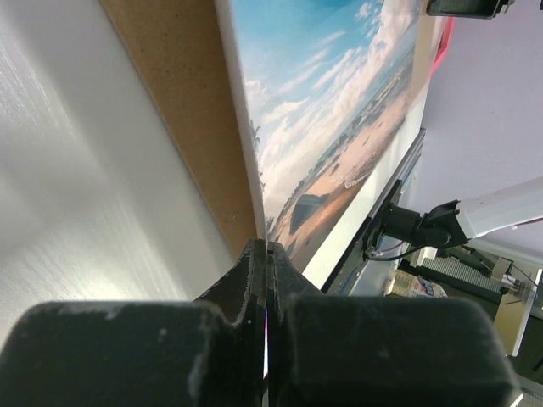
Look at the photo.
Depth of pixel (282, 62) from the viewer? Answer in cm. roughly 20.0 centimetres
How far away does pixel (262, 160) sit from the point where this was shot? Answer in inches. roughly 8.5 inches
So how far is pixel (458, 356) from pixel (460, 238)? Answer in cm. roughly 61.1 centimetres
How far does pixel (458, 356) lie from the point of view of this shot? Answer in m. roughly 0.031 metres
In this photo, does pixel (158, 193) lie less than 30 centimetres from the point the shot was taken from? yes
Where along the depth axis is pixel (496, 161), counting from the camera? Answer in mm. roughly 783 millimetres
